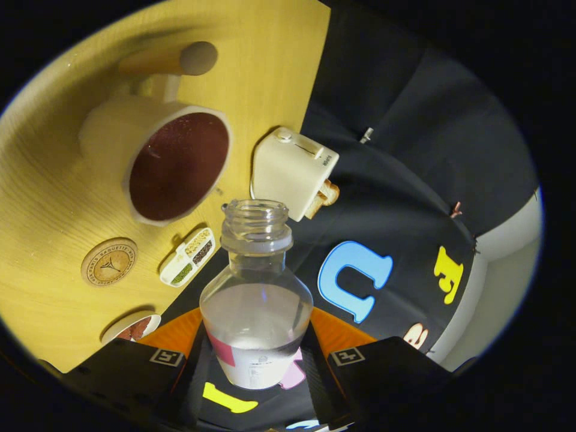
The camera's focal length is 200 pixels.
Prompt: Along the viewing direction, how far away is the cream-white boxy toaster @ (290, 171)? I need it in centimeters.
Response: Maybe 37.7 cm.

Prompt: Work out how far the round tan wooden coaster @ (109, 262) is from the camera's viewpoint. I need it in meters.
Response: The depth is 0.168 m.

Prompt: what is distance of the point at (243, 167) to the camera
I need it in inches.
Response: Looks like 16.3 in.

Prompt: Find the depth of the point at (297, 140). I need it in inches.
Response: That's 15.4 in.

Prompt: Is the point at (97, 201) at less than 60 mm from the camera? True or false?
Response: false

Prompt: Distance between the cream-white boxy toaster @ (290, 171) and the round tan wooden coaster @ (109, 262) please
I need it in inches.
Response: roughly 14.0 in

